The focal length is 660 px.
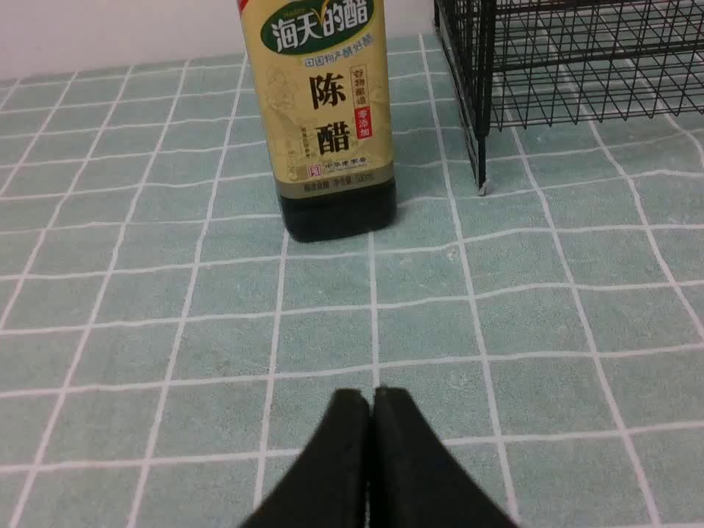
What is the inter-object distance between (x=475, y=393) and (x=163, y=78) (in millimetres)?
385

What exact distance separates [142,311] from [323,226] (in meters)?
0.103

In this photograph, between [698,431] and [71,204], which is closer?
[698,431]

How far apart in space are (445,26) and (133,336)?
1.021 ft

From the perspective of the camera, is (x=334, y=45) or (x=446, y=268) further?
(x=446, y=268)

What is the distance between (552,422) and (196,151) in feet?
0.966

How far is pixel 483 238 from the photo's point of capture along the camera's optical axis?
0.356 meters

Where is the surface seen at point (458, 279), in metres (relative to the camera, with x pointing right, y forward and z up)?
(0.054, 0.334, -0.008)

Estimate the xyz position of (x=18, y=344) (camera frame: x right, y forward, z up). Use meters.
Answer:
(-0.164, 0.328, -0.040)

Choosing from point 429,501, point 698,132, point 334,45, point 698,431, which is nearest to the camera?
point 429,501

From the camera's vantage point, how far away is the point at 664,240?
342 mm

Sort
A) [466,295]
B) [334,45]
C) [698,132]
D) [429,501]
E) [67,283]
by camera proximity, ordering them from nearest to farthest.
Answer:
[429,501]
[334,45]
[466,295]
[67,283]
[698,132]

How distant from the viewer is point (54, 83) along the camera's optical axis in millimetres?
547

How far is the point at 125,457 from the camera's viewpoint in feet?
0.896

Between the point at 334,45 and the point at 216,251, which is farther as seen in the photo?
the point at 216,251

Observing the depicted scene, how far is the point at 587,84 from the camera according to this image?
0.462 metres

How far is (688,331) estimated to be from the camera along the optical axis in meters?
0.296

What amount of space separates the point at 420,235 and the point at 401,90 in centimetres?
16.8

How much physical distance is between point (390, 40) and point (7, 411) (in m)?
0.403

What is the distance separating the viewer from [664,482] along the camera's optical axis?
244 mm

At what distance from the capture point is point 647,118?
0.426 m

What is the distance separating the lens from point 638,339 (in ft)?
0.970

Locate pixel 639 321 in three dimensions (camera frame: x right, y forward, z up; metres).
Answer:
(0.131, 0.303, -0.026)
